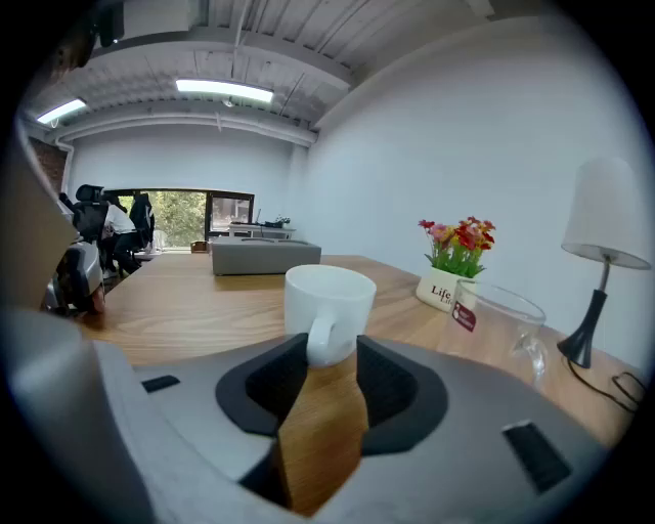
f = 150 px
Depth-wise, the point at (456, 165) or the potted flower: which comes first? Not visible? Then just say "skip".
the potted flower
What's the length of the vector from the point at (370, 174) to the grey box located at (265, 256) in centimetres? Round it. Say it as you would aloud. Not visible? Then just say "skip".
one hundred forty-one centimetres
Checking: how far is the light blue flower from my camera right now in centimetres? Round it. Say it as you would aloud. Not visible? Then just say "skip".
skip
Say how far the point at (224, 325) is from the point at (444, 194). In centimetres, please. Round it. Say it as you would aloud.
one hundred sixteen centimetres
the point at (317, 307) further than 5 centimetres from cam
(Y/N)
Y
